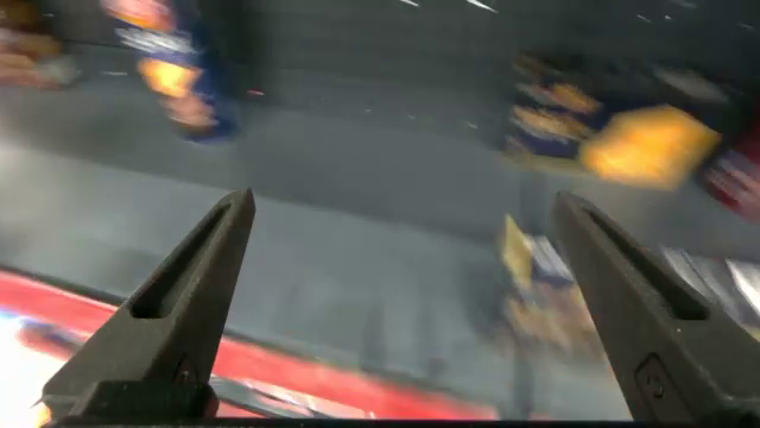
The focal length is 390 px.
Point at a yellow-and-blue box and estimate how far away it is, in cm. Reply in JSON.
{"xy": [629, 137], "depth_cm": 37.4}
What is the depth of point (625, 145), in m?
0.38
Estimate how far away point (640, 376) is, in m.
0.08
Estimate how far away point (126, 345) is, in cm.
6.9
